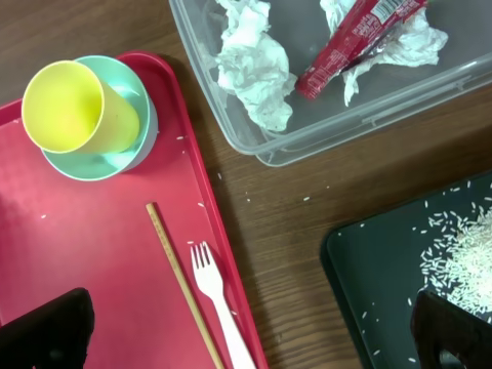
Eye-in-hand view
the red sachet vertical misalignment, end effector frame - 64 mm up
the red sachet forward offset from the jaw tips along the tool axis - 245 mm
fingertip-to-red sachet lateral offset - 91 mm right
